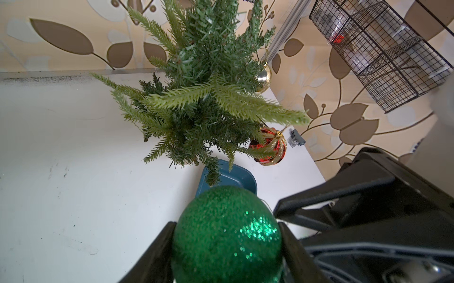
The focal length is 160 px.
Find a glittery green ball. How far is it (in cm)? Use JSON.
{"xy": [225, 235], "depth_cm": 6.6}
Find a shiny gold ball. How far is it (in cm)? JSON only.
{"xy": [263, 78], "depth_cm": 29.0}
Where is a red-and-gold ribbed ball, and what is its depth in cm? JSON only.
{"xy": [270, 147], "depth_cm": 28.8}
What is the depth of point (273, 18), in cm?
64.1
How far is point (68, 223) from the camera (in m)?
0.32
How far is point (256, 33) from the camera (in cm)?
18.7
